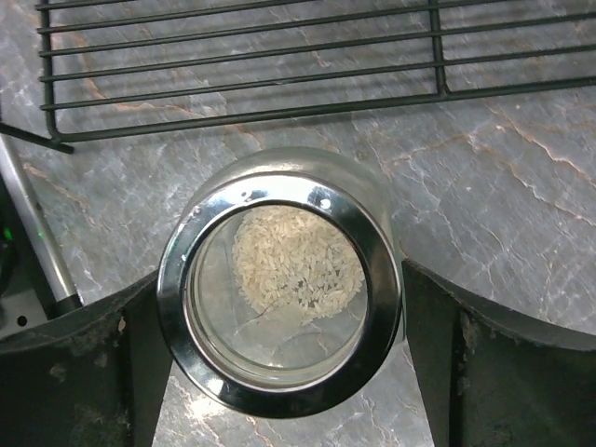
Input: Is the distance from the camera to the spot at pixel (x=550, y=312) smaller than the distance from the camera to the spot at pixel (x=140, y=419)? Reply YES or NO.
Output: NO.
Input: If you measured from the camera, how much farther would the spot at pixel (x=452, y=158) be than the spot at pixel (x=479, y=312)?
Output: Estimated 11 centimetres.
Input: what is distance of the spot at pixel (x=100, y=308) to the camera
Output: That's 10 centimetres.
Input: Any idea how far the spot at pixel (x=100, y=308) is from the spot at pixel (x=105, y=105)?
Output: That's roughly 16 centimetres.
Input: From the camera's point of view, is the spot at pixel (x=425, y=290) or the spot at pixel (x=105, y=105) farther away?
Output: The spot at pixel (x=105, y=105) is further.
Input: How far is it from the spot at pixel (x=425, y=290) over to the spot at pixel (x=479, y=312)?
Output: That's roughly 3 centimetres.
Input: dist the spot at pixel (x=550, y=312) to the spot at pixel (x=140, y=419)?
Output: Straight line: 20 centimetres.
